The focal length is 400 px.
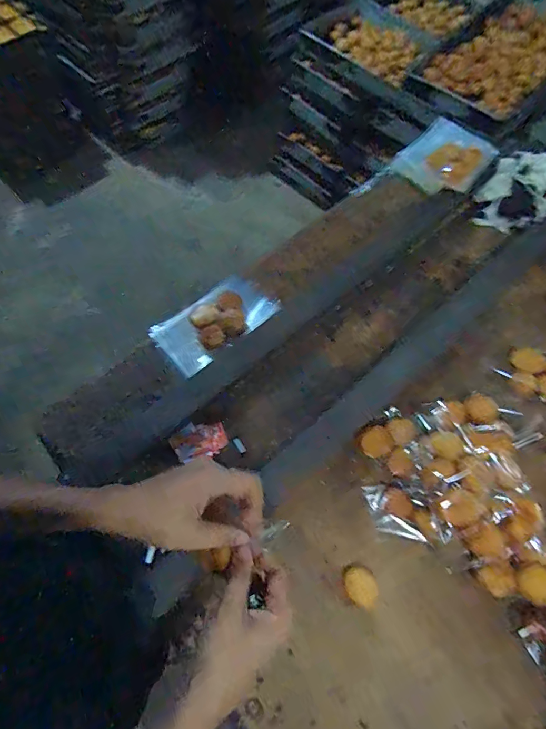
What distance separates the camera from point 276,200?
1.767 metres

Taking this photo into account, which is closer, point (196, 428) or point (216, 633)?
point (216, 633)

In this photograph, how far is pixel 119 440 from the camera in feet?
2.197

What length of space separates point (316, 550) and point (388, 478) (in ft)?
0.522

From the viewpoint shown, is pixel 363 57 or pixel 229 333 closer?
pixel 229 333

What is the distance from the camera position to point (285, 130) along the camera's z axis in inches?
67.18

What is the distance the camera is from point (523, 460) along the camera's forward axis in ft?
2.349

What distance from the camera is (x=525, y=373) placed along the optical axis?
785 mm

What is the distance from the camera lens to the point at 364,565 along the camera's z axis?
629 mm

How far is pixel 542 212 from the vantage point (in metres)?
0.917

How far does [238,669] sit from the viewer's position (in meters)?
0.357

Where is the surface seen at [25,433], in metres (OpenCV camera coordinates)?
(-0.403, 0.113, 0.620)

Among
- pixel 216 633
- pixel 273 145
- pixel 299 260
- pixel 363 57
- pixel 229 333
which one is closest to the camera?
pixel 216 633

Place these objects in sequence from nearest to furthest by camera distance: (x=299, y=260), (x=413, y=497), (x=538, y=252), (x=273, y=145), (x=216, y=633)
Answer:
(x=216, y=633) → (x=413, y=497) → (x=299, y=260) → (x=538, y=252) → (x=273, y=145)

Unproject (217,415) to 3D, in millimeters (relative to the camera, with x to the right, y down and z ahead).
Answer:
(-99, 87, 691)

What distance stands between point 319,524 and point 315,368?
0.831 feet

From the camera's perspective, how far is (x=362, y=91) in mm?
1539

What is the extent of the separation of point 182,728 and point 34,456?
0.447 meters

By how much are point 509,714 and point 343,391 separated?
18.69 inches

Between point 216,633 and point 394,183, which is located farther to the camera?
point 394,183

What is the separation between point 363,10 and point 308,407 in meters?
1.929

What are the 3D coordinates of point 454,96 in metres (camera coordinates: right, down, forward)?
(0.643, -0.963, 1.487)

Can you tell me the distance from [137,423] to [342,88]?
152.5cm
